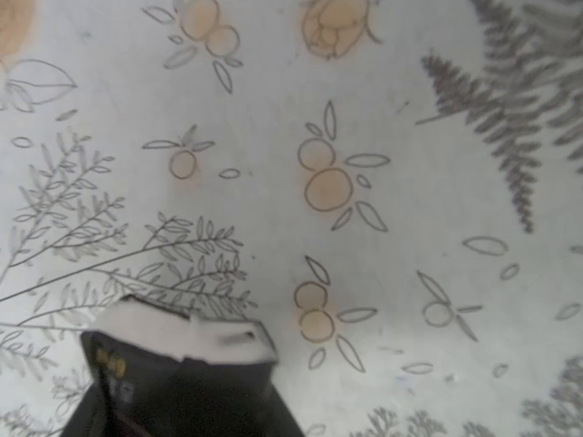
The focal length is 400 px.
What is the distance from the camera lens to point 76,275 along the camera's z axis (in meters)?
0.120

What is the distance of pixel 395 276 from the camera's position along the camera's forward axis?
0.406 feet

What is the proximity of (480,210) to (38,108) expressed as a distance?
133 mm

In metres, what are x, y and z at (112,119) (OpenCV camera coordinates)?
(-0.056, -0.029, 0.115)

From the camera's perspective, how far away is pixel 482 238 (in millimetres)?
124

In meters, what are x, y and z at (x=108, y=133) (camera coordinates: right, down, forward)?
(-0.057, -0.025, 0.115)

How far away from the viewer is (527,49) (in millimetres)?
119

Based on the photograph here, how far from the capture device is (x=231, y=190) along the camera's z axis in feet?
0.392

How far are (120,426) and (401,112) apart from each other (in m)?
0.099

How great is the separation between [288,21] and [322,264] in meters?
0.066

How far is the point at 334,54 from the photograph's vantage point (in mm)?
116

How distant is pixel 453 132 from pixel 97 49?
0.345 feet

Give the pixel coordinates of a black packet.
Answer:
(182, 385)

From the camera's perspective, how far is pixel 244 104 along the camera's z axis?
117 millimetres

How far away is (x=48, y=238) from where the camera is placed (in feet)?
0.388
